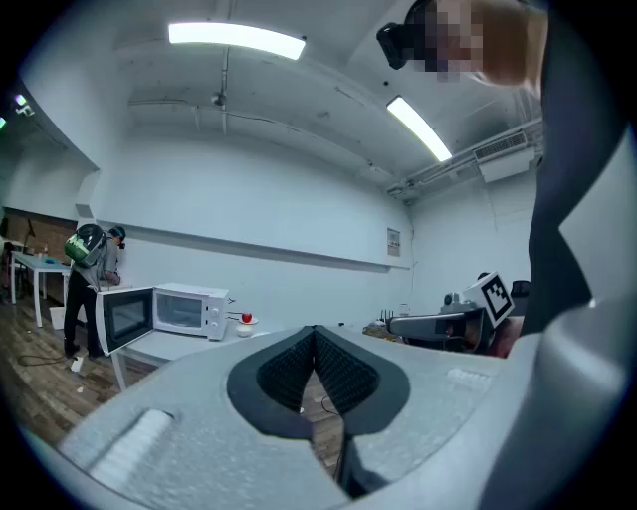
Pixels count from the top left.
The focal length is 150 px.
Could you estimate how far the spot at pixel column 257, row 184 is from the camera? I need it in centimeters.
about 190 centimeters
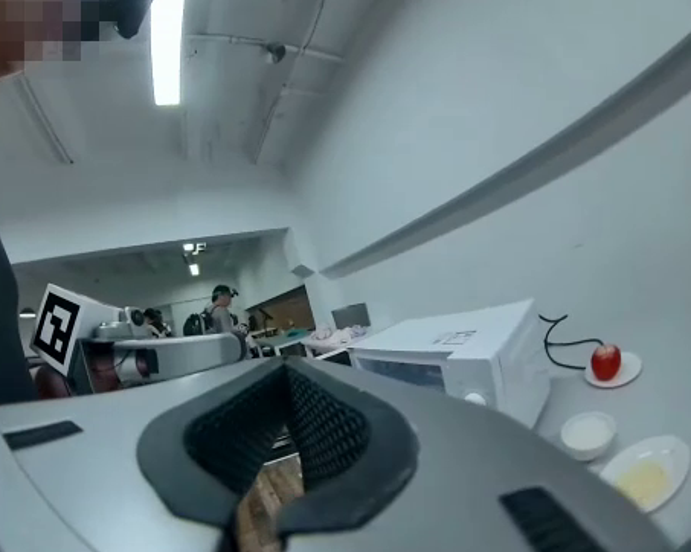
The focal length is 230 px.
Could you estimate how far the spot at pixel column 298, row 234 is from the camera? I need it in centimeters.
about 304 centimeters
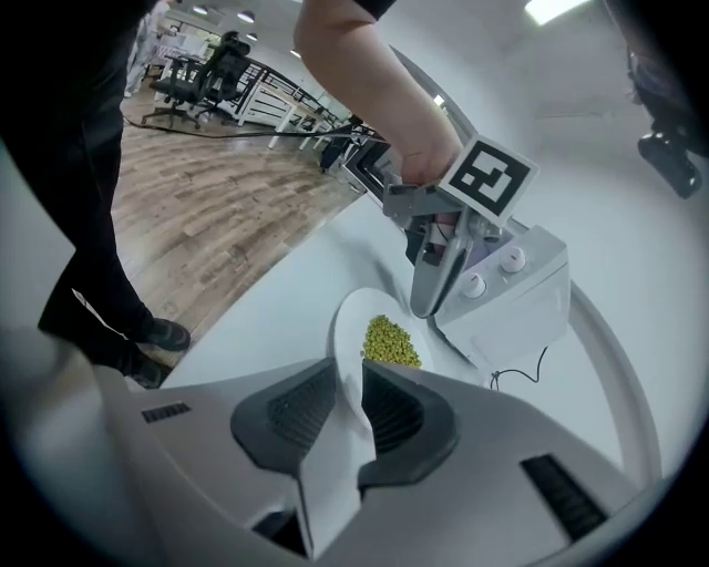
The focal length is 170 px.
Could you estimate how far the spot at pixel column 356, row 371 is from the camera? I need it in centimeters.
about 13 centimeters
